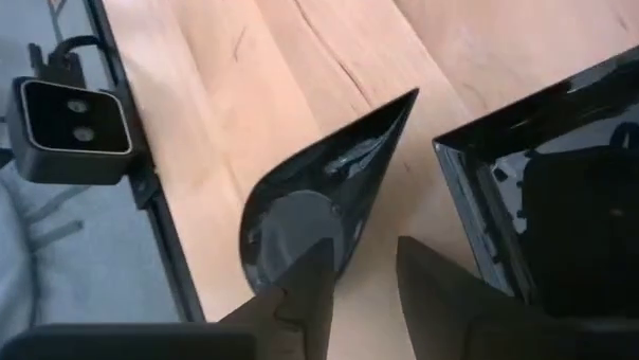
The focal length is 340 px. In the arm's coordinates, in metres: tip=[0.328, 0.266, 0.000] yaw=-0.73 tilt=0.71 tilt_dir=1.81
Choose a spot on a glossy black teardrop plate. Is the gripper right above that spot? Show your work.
Glossy black teardrop plate: pixel (311, 199)
Going straight down, the gripper lands at: (380, 247)
Offset right in the picture ≈ -0.017 m
Offset up in the picture ≈ 0.016 m
Picture right, in the arm's axes = (cos(yaw), sin(yaw)) = (cos(-0.73), sin(-0.73)) = (0.745, -0.667)
Picture up, in the arm's axes = (-sin(yaw), cos(yaw)) = (0.667, 0.745)
Move = offset right * picture right + offset up * picture up = -0.017 * (0.745, -0.667) + 0.016 * (0.667, 0.745) = (-0.002, 0.023) m
New position = tip + move = (0.328, 0.266) + (-0.002, 0.023) = (0.326, 0.289) m
Distance to move = sqrt((-0.002)^2 + 0.023^2) = 0.023 m
Lined up (within 0.02 m)? 0.023 >= 0.02, so no
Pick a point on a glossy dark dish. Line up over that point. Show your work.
Glossy dark dish: pixel (561, 165)
Going straight down, the gripper lands at: (380, 247)
Offset right in the picture ≈ 0.051 m
Offset up in the picture ≈ 0.026 m
Picture right, in the arm's axes = (cos(yaw), sin(yaw)) = (cos(-0.73), sin(-0.73)) = (0.745, -0.667)
Picture up, in the arm's axes = (-sin(yaw), cos(yaw)) = (0.667, 0.745)
Move = offset right * picture right + offset up * picture up = 0.051 * (0.745, -0.667) + 0.026 * (0.667, 0.745) = (0.055, -0.015) m
New position = tip + move = (0.328, 0.266) + (0.055, -0.015) = (0.383, 0.251) m
Distance to move = sqrt(0.055^2 + (-0.015)^2) = 0.057 m
Already lined up (within 0.02 m)? 0.057 >= 0.02, so no
